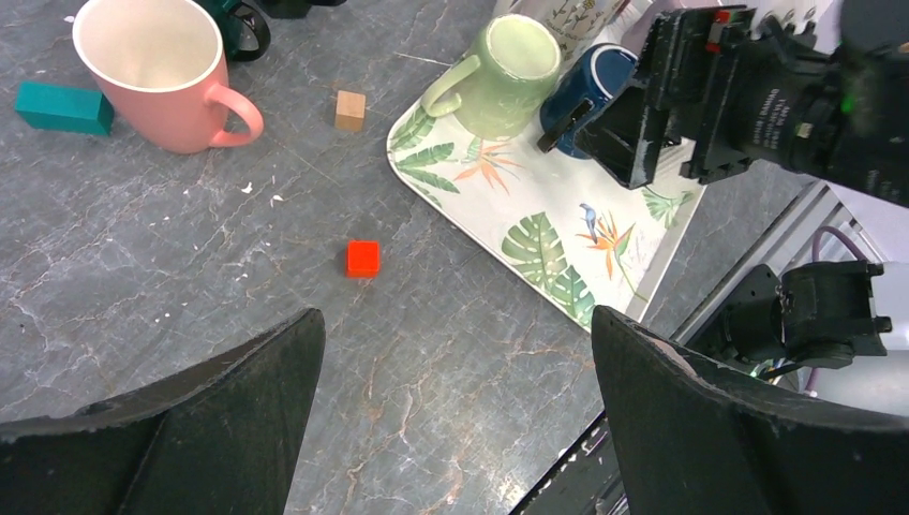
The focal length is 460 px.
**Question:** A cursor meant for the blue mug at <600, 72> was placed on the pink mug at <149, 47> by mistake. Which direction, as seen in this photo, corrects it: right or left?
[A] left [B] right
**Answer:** [B]

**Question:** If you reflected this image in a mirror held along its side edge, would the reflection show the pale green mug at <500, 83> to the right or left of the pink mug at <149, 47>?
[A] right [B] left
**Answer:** [B]

